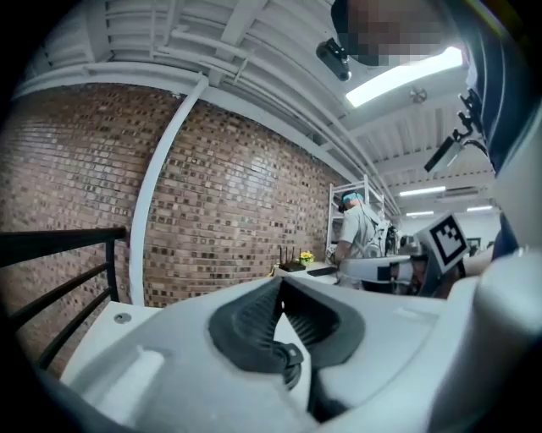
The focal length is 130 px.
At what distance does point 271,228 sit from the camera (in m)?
1.334

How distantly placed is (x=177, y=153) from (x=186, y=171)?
18.5 cm

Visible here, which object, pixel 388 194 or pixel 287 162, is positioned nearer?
pixel 287 162

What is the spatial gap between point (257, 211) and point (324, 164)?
1475 millimetres

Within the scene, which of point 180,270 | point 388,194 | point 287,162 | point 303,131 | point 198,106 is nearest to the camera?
point 180,270

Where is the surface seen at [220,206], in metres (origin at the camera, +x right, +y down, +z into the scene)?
(-0.480, -0.076, 1.059)

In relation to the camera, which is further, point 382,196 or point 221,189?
point 382,196

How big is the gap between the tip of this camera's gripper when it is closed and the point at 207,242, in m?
1.059

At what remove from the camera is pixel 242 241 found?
3.783 ft

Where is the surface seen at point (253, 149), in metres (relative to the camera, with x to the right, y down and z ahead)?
(-0.234, -0.711, 1.259)

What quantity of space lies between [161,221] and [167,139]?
0.629m

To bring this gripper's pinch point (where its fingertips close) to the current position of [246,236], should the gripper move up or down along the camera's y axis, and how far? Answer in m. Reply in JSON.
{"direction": "down", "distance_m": 0.146}

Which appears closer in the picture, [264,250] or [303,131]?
[264,250]

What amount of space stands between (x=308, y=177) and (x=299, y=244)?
0.933 m

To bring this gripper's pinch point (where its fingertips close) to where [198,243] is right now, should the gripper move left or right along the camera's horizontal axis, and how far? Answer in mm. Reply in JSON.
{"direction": "left", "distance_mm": 639}

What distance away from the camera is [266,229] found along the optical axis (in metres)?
1.301

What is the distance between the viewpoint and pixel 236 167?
45.34 inches

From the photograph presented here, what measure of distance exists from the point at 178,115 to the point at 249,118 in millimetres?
773

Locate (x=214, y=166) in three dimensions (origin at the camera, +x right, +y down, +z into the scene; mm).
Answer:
(-547, -445, 1038)

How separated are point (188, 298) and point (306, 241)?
143.2 centimetres

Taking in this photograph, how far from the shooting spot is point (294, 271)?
3.743 ft

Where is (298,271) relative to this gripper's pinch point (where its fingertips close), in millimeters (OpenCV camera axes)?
(217, 492, 1062)

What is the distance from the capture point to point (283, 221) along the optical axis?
142.3cm

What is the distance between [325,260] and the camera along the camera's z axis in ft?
6.000

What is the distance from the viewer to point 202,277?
0.929 m

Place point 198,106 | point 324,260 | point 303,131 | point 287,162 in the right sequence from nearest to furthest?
point 198,106 < point 287,162 < point 324,260 < point 303,131

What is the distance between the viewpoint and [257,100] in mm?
1441
